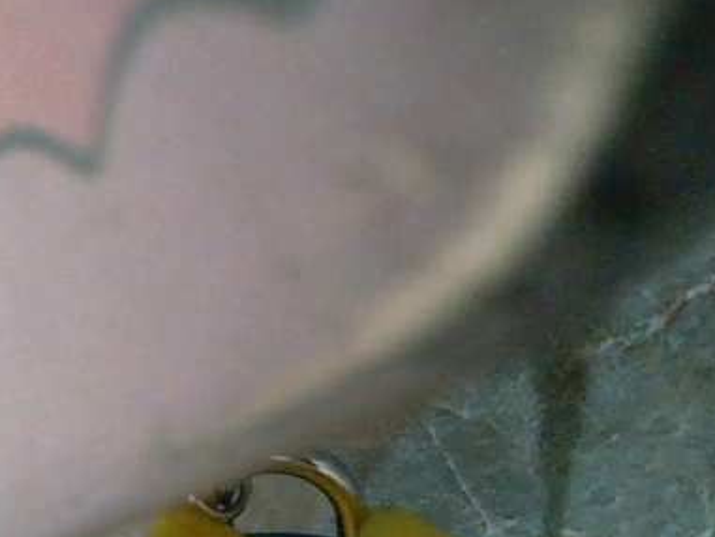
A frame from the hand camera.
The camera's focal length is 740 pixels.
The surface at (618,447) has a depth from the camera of ten centimetres.
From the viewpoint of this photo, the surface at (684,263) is nine centimetres away.
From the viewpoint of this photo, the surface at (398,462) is thirteen centimetres away.
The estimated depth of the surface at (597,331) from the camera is ten centimetres.
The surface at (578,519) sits ten centimetres from the camera.
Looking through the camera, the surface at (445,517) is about twelve centimetres away.
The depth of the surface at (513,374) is eleven centimetres.
